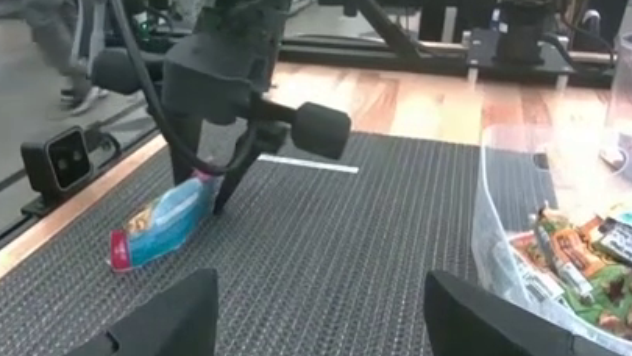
Moving straight along its axis, the tool tip reaches the level of the thin white strip near x=351, y=169 after 34.9cm.
The approach depth from the fingertips to the container near x=520, y=158 is about 36.0cm.
In the left-right direction, the container near x=520, y=158 is displaced from the claw by 21.6cm right.
